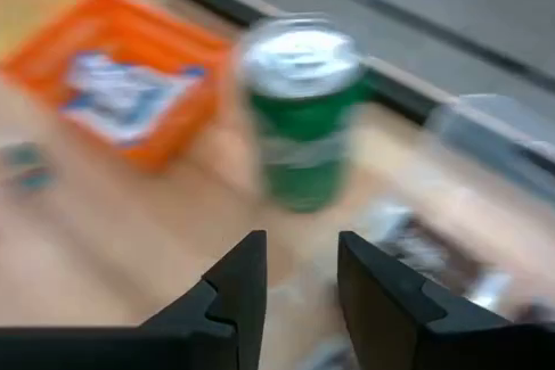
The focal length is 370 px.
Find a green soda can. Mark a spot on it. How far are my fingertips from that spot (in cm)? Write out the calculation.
Where the fingertips would meet: at (311, 253), depth ≈ 10.9 cm
Green soda can: at (301, 67), depth ≈ 16.7 cm
Forward = object depth − fingertip depth = 16.7 − 10.9 = 5.8 cm
Right of the fingertips ≈ 0.1 cm
Down from the fingertips ≈ -7.4 cm
Total distance = √(forward² + right² + down²) = √(5.8² + 0.1² + (-7.4)²) = 9.4 cm
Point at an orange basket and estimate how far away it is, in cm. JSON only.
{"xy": [113, 26], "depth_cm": 33.5}
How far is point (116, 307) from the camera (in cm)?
24.7
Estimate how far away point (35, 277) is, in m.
0.261
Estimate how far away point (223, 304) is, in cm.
6.5
